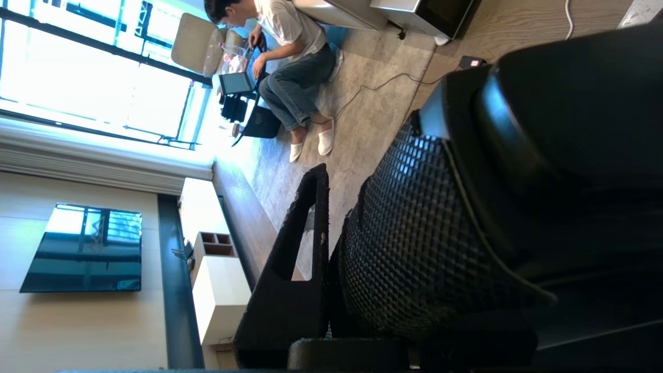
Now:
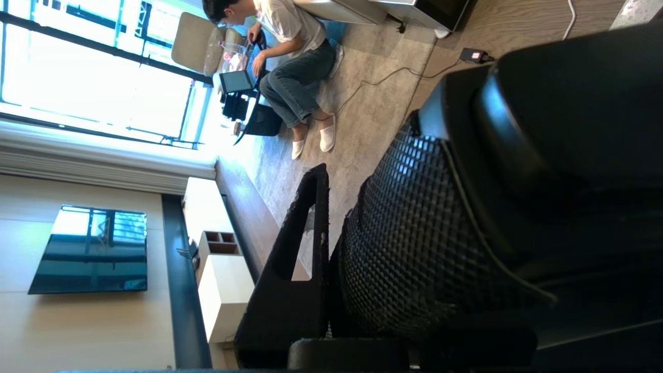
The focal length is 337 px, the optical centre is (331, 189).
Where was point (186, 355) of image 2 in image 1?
[178, 357]
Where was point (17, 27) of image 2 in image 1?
[16, 23]
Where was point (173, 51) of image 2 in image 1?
[173, 51]
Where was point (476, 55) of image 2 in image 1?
[475, 63]
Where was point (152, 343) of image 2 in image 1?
[145, 344]
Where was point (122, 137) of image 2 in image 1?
[119, 136]
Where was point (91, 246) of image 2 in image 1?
[85, 245]
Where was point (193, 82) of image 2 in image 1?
[192, 82]
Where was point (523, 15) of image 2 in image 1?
[522, 25]
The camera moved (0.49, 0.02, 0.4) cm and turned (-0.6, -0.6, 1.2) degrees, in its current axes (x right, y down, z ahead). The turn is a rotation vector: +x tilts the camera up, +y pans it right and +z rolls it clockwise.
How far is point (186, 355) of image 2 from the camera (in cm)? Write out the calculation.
In image 1: (178, 357)
Lens distortion: small
Corrected for the turn = (178, 357) rotated by (0.6, 0.6, -1.2) degrees = (186, 355)
Shift in x = 186 - 186 = 0 px, too small to triangulate
Depth: about 241.5 cm
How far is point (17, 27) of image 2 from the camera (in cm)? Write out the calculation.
In image 1: (16, 23)
Lens distortion: small
Corrected for the turn = (16, 23) rotated by (0.6, 0.6, -1.2) degrees = (18, 27)
Shift in x = 18 - 17 = 1 px, too small to triangulate
Depth: about 336.9 cm
